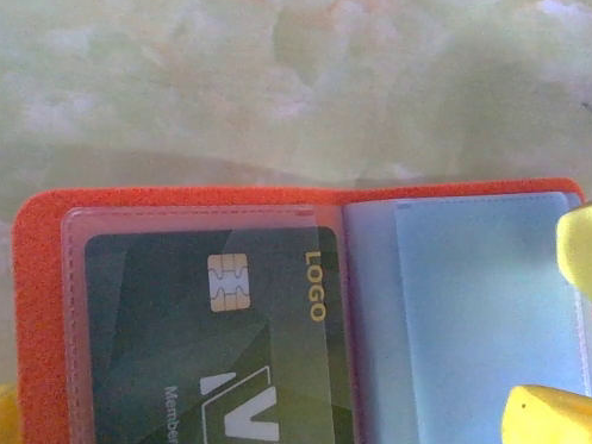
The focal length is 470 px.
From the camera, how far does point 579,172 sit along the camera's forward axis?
144 millimetres

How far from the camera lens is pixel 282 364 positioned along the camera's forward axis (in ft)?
0.316

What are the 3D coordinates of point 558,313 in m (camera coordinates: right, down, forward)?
(0.067, 0.024, 0.124)

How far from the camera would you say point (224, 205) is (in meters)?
0.096

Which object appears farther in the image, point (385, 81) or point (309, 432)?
point (385, 81)

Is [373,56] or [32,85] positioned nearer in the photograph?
[32,85]

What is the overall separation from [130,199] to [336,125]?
6.0 centimetres

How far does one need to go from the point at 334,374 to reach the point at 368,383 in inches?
0.48

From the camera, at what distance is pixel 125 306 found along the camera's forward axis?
0.275 feet

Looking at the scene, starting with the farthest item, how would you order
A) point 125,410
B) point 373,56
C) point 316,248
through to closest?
point 373,56 > point 316,248 > point 125,410

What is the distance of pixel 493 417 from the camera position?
0.115 meters

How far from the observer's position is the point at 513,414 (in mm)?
95

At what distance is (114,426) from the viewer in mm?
80

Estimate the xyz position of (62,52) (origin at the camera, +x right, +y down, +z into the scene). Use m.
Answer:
(-0.056, -0.041, 0.109)

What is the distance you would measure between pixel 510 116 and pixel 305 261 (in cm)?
8.1

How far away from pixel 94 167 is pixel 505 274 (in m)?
0.104

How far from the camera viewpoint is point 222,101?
11.8 cm

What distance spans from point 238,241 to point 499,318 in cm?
6.9

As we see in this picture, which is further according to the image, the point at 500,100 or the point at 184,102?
the point at 500,100

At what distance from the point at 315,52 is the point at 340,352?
0.254 ft

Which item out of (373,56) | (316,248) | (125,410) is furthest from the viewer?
(373,56)

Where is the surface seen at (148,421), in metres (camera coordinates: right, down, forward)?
(-0.027, 0.037, 0.083)

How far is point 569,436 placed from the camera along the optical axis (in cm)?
7.9
